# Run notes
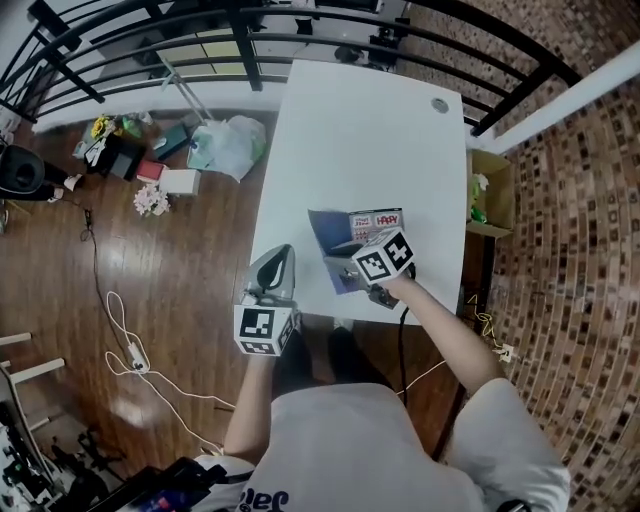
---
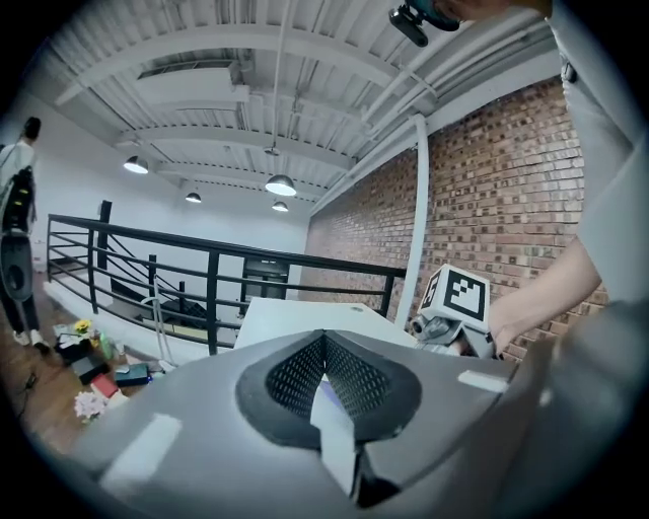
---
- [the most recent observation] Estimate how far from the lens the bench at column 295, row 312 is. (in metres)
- ~0.60 meters.
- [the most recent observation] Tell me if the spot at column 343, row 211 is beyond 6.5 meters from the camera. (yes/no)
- No.
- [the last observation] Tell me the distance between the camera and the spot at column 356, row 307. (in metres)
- ~0.77 meters.
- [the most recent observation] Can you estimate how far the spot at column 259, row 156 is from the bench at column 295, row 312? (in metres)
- ~3.87 meters.
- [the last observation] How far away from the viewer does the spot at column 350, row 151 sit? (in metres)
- ~2.53 meters.
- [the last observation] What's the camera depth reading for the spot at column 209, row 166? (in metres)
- ~3.38 meters.
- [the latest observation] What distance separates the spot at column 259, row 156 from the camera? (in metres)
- ~3.07 meters.
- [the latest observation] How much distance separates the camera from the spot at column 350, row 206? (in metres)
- ~2.71 meters.
